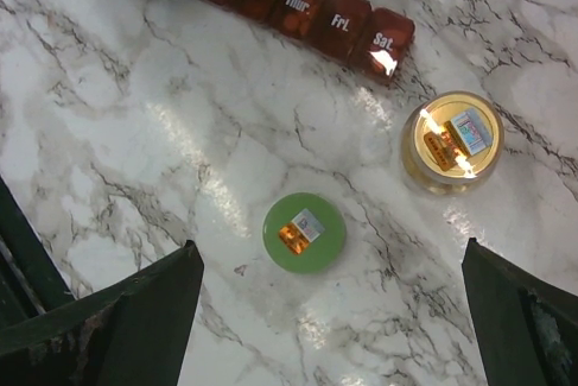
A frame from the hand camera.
[INFO] the green cap at (x=303, y=231) left-right relation to gripper: Left
[INFO] the small gold-lidded jar camera range: 19.9 cm
[INFO] the gold lid lateral side: Right
[INFO] the green cap at (x=303, y=231) z-depth: 28.3 cm
